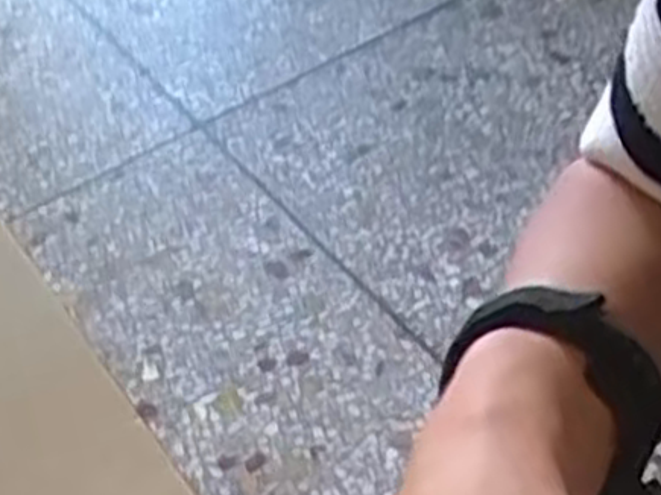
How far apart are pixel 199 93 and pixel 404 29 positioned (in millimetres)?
354

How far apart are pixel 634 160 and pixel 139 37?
142.1cm

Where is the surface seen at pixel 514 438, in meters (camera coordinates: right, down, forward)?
(0.041, 0.043, 0.248)

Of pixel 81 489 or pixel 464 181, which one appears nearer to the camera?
pixel 81 489

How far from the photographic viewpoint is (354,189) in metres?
1.441

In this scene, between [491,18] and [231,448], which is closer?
[231,448]

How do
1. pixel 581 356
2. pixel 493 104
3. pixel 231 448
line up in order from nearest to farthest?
pixel 581 356 → pixel 231 448 → pixel 493 104

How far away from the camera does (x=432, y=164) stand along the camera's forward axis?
1461 millimetres

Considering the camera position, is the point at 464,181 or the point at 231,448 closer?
the point at 231,448

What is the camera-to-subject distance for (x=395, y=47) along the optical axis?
1.686 meters

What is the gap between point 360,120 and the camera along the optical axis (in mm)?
1548

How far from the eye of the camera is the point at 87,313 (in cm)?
126.8

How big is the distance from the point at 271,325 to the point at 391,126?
0.391 meters

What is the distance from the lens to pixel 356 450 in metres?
1.154

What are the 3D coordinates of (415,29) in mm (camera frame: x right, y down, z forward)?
(131, -336, 1719)

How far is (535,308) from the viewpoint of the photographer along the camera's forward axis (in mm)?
304

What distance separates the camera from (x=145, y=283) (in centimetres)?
132.5

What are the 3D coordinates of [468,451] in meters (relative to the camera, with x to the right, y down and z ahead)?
(0.031, 0.045, 0.246)

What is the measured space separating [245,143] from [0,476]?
3.796ft

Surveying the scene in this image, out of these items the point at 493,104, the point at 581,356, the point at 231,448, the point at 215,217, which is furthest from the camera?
the point at 493,104

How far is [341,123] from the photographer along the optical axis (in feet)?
5.081

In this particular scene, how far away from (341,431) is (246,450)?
0.102m

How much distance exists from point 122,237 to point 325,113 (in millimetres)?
367
